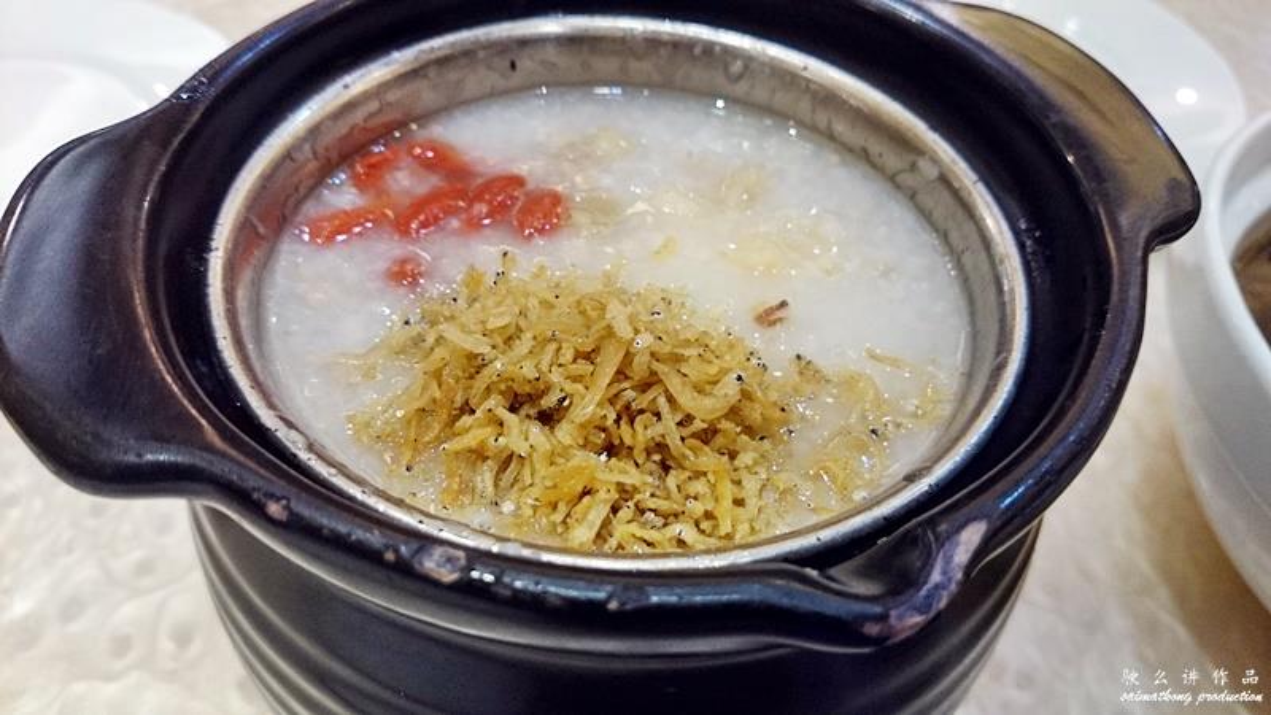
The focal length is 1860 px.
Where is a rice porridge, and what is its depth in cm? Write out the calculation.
Position in the image: (614, 250)
Opposite edges: (261, 297), (966, 340)
Apparent size = sqrt((966 - 261)^2 + (340 - 297)^2) = 706 px
Real size: about 12.6 cm
Distance = focal length * real size / apparent size = 1860 * 12.6 / 706 = 33.2 cm
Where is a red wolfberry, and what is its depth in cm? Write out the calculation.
Position in the image: (343, 224)
Opposite edges: (301, 235), (391, 213)
Apparent size = sqrt((391 - 301)^2 + (235 - 213)^2) = 93 px
Real size: about 1.7 cm
Distance = focal length * real size / apparent size = 1860 * 1.7 / 93 = 34.0 cm
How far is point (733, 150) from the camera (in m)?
0.37
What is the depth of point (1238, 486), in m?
0.34
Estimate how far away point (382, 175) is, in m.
0.35
